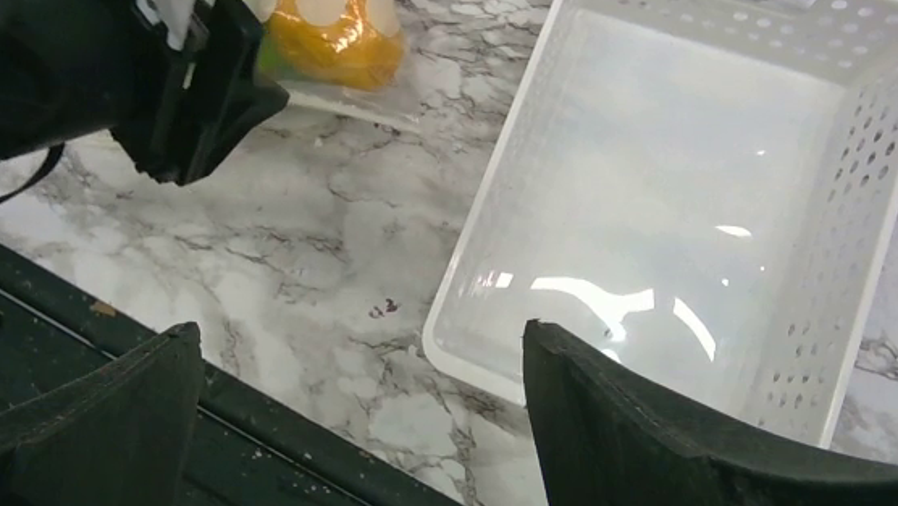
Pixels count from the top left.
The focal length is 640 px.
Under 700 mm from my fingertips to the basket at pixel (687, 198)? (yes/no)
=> Yes.
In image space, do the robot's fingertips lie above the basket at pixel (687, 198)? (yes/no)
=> No.
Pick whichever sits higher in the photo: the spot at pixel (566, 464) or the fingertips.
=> The fingertips.
